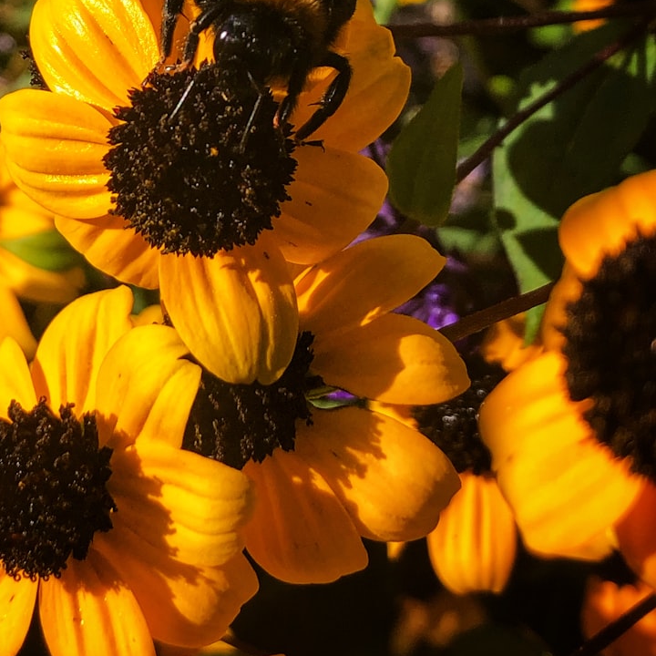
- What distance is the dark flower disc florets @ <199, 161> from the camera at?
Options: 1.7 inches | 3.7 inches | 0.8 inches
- 3.7 inches
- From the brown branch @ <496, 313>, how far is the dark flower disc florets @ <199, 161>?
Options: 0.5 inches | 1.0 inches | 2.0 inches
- 1.0 inches
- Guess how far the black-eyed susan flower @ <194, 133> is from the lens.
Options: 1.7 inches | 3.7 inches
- 3.7 inches
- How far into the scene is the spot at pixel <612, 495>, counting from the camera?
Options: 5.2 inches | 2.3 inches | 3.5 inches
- 3.5 inches
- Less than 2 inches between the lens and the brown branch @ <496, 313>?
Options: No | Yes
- No
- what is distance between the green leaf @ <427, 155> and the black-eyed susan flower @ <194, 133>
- 0.7 inches
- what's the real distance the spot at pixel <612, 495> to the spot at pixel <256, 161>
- 1.3 inches
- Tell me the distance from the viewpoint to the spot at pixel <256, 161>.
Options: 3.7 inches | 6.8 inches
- 3.7 inches
